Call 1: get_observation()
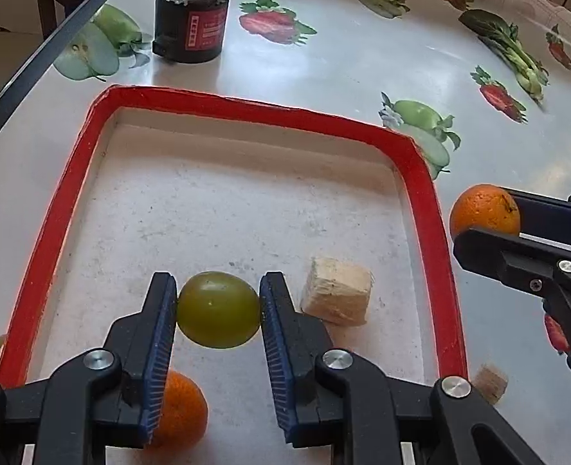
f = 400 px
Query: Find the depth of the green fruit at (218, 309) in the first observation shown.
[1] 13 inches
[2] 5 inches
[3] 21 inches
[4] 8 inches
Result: [2]
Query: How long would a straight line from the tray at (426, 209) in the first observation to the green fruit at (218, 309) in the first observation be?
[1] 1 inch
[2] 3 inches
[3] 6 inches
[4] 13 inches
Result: [3]
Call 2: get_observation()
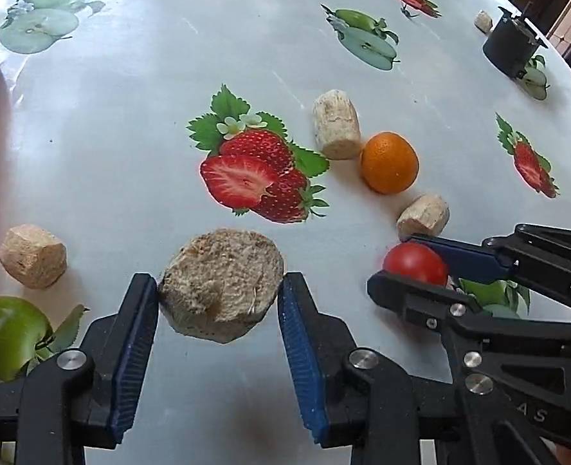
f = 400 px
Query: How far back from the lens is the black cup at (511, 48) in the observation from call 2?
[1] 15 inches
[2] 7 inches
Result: [1]
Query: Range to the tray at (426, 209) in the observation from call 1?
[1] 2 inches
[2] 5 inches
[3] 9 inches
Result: [3]
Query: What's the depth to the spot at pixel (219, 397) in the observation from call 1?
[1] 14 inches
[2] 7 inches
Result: [2]
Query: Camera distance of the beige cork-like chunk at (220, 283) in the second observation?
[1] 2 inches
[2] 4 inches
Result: [2]
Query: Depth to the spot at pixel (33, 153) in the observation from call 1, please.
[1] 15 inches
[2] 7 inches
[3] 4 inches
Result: [2]
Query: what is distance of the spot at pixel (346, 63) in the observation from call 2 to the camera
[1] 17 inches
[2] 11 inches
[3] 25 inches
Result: [2]
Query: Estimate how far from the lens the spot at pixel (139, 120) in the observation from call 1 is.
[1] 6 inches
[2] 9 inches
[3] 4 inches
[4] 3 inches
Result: [2]
